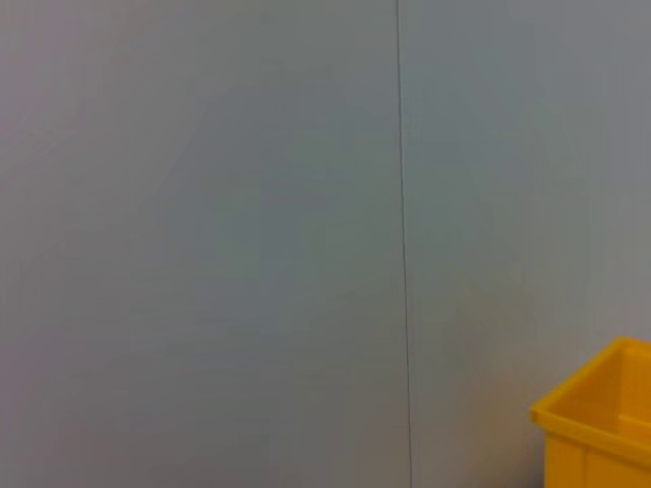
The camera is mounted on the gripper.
[request] what is distance of point (389, 204) to the camera
[reply] around 36 cm
[request] Verify: point (308, 234) has smaller depth from the camera than point (422, 256).
[reply] yes
[request] Work out how far point (342, 467) is from the camera's viewpoint.
[reply] around 38 cm
[request] Work out whether point (490, 140) or point (239, 350) is the more distant one.
[reply] point (490, 140)
[request] Guess how far point (185, 97) is from the lens.
[reply] around 27 cm
[request] Measure how far point (389, 204) and point (308, 234) are from each other.
[reply] around 6 cm
